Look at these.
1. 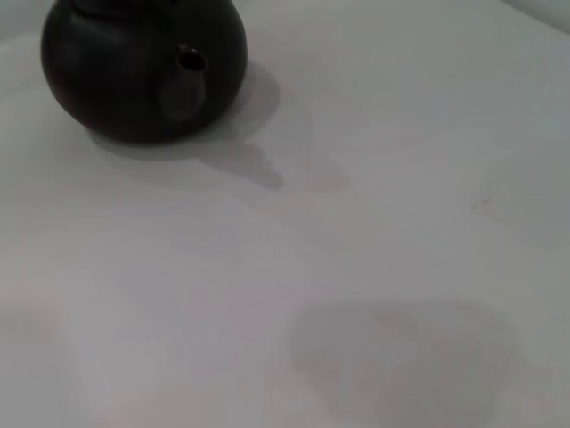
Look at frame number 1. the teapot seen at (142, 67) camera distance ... 314 millimeters.
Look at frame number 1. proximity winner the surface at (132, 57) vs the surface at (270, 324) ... The surface at (270, 324).
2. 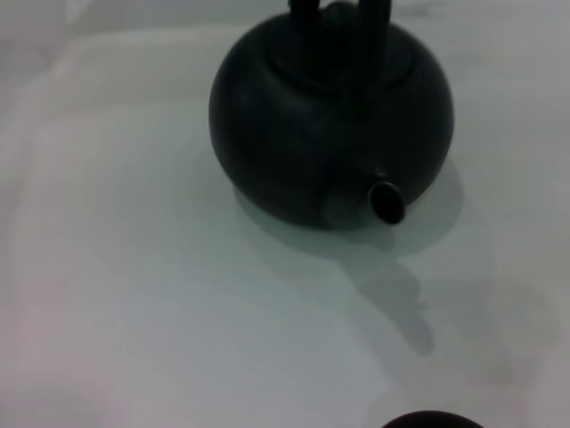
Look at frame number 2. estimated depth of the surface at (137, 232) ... 307 millimeters.
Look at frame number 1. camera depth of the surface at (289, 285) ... 286 millimeters.
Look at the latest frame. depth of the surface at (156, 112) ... 377 millimeters.
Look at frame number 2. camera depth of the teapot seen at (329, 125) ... 251 millimeters.
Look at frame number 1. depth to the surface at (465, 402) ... 238 millimeters.
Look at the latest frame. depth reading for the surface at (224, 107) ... 279 millimeters.
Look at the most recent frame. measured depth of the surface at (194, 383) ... 251 millimeters.
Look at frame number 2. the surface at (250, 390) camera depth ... 250 millimeters.
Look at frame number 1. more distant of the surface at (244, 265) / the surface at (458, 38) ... The surface at (458, 38).
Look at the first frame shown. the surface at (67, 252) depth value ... 313 millimeters.
